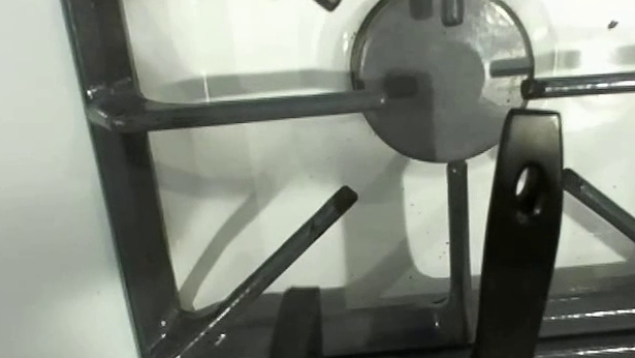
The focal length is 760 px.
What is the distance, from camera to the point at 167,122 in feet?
0.859

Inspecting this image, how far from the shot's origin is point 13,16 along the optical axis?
11.09 inches

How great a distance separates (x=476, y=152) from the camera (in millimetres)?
289

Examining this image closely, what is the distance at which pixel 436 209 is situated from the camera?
326mm

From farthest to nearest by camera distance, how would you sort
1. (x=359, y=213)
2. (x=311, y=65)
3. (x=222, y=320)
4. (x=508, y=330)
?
(x=359, y=213) → (x=311, y=65) → (x=222, y=320) → (x=508, y=330)

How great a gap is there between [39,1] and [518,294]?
19.3cm

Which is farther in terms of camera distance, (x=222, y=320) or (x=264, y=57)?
(x=264, y=57)

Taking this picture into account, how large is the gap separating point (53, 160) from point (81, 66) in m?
0.042

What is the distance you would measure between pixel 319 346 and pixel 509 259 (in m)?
0.096

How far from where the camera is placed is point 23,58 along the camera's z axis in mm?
287

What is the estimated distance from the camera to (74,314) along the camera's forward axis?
321 mm

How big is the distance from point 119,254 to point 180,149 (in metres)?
0.048

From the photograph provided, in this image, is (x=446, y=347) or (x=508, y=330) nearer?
(x=508, y=330)

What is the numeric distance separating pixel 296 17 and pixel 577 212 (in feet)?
0.489

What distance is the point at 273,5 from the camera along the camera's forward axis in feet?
0.990

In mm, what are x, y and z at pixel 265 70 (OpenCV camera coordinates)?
(-20, -43, 309)

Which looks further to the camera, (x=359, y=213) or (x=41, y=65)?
(x=359, y=213)

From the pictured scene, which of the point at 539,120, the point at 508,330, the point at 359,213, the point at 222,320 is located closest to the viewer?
the point at 539,120

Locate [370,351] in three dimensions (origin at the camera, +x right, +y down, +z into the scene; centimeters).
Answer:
(2.2, 7.2, 31.2)

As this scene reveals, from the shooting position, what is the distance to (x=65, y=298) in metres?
0.318

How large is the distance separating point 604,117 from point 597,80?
6.1cm

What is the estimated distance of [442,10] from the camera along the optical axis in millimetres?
253

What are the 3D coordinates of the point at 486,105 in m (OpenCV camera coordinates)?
(0.064, -0.028, 0.283)
